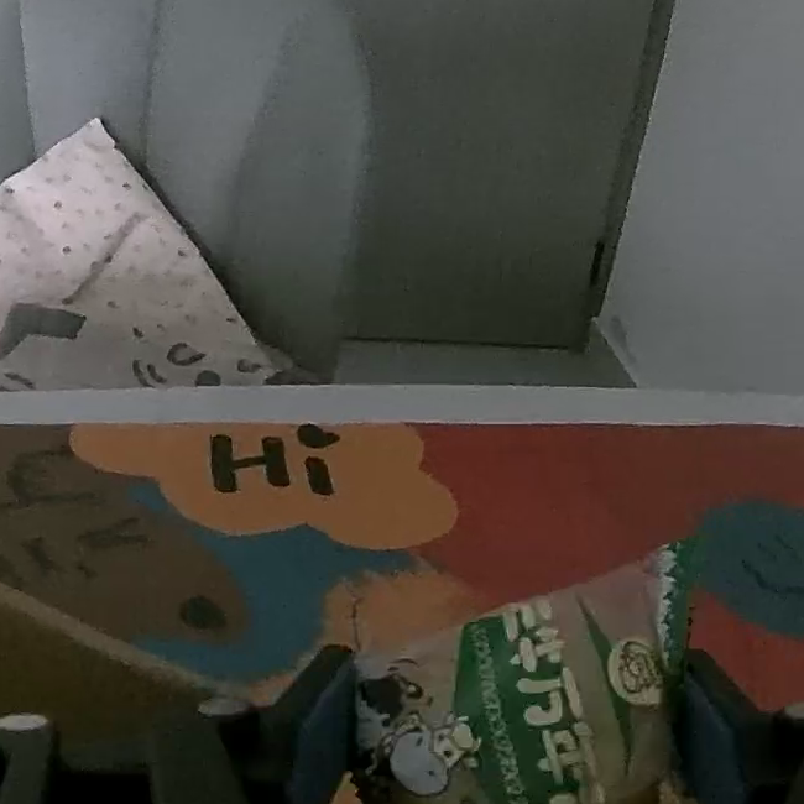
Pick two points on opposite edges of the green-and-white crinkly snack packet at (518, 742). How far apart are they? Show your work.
True size ≈ 4.8 cm
Edges: (367, 798), (676, 685)
Apparent size = sqrt((676 - 367)^2 + (798 - 685)^2) = 329 px
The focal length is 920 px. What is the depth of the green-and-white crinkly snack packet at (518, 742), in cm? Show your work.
Depth = focal length * true size / apparent size = 920 * 4.8 / 329 = 13.4 cm
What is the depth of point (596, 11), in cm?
170.8
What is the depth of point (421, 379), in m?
1.94
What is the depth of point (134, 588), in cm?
29.7
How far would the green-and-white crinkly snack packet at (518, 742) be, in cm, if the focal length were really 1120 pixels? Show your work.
Depth = focal length * true size / apparent size = 1120 * 4.8 / 329 = 16.3 cm
